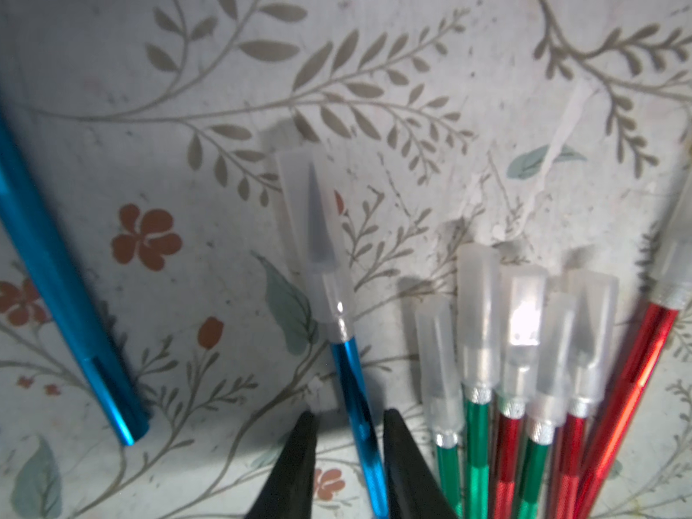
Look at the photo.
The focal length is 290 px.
Q: distance between point (148, 138) and point (241, 183)? Measure in meters. Roughly is fine. Just the number.
0.02
How much farther from the viewer is point (616, 487) than point (148, 138)? Measure in meters. Roughly is fine. Just the number.
0.06
Hey, which is nearer the camera, point (624, 251) or point (241, 183)?
point (241, 183)
Camera-to-point (187, 296) range? Measure in meters. Roughly is fine. Just the number.
0.08
Which sits closer to the camera, point (251, 216) or point (569, 439), in this frame?
point (251, 216)
